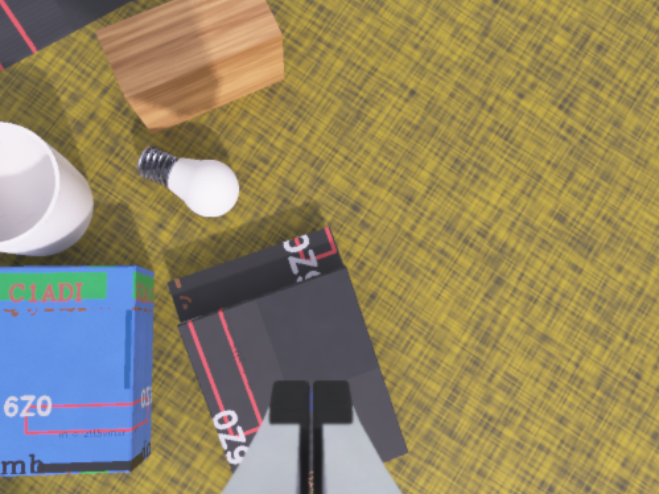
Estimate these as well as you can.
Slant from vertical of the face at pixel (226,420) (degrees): 79
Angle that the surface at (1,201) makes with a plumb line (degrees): 90
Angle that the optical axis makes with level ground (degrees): 80
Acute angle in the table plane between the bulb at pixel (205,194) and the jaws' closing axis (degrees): 24
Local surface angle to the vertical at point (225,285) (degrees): 90
